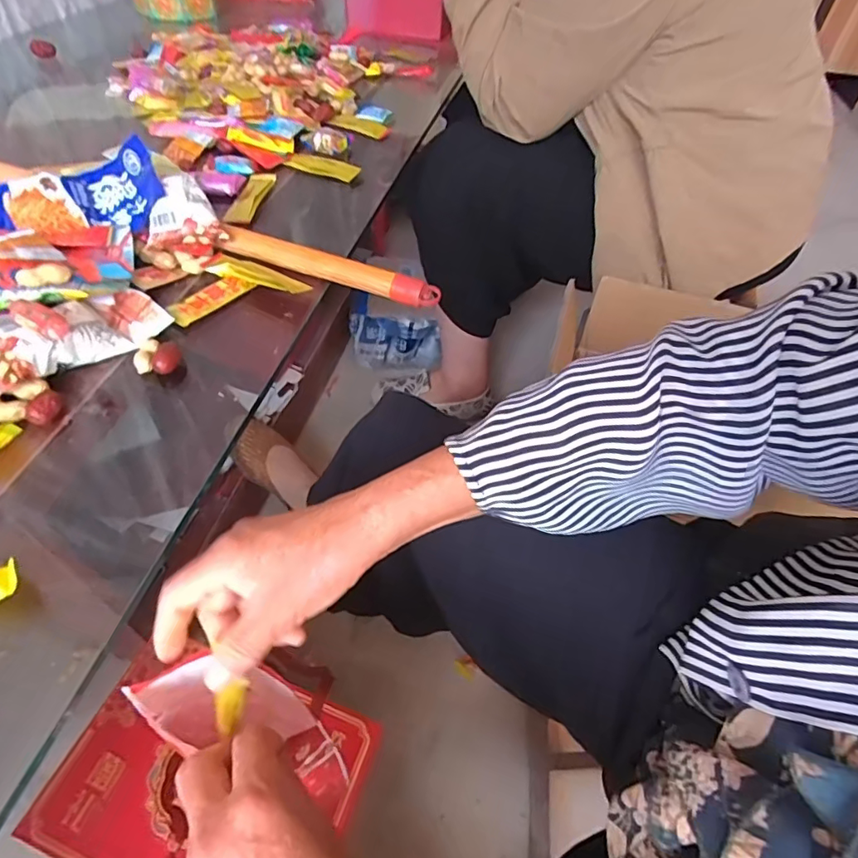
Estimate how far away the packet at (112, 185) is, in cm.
52.3
